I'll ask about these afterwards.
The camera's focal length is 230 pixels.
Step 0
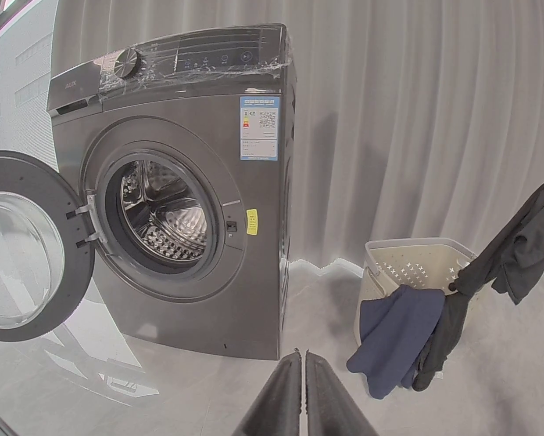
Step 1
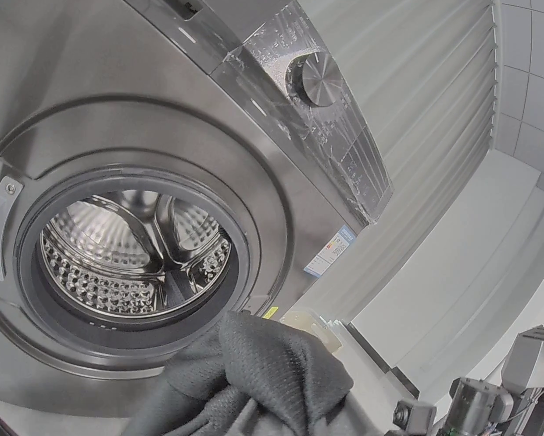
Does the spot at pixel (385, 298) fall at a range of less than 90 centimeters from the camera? No
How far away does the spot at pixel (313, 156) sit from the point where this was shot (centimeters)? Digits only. 27.5
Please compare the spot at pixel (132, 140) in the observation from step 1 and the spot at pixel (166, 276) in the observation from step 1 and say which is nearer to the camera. spot at pixel (132, 140) in the observation from step 1
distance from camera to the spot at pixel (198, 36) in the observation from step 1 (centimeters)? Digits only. 16.1
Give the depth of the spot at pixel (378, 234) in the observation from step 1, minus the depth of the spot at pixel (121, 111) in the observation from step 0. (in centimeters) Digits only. 113.9
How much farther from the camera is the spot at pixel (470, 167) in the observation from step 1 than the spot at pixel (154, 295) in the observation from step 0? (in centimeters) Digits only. 130.0
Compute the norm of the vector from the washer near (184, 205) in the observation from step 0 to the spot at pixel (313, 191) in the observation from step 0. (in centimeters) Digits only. 52.8
